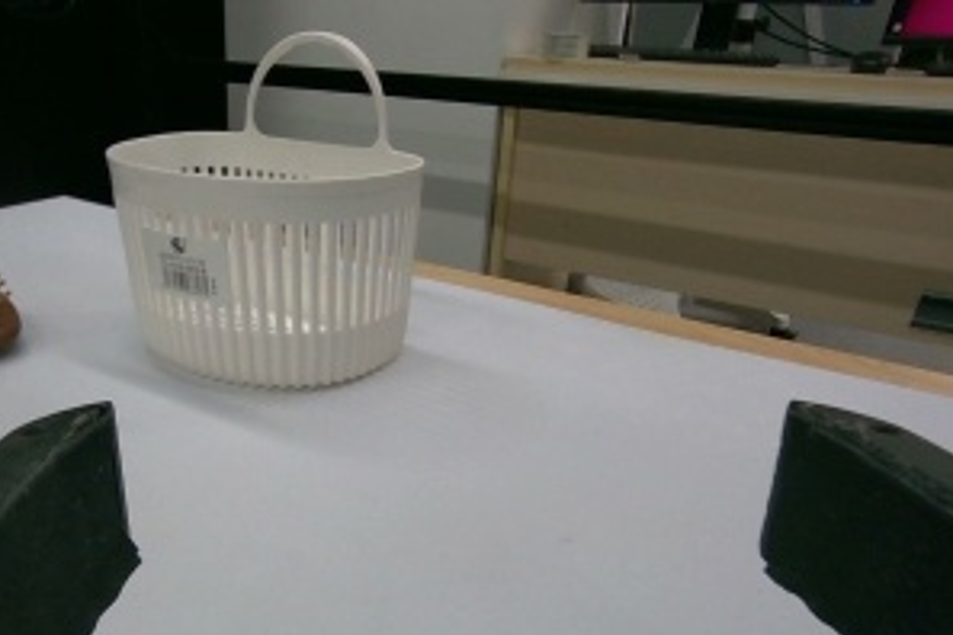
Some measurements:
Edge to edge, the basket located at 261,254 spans 14.3 centimetres.
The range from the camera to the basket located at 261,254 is 30.2 centimetres.
